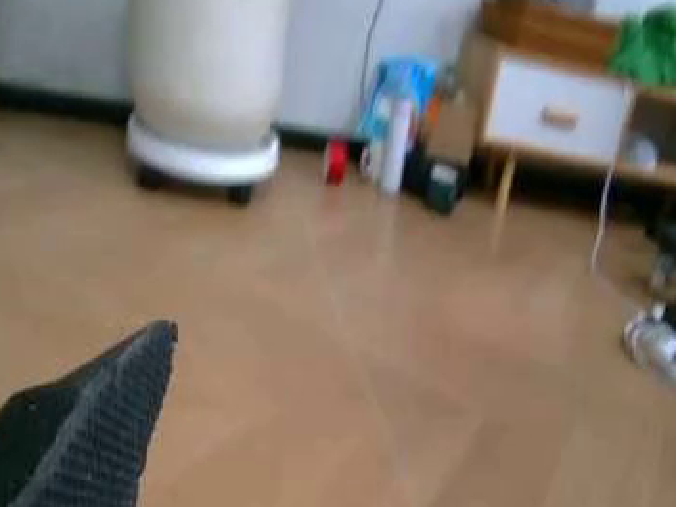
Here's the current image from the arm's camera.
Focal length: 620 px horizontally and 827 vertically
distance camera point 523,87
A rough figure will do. 1.9 m
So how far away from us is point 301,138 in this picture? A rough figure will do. 2.2 m
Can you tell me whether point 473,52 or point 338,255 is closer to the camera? point 338,255
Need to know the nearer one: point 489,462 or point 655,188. point 489,462
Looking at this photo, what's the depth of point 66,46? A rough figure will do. 2.0 m
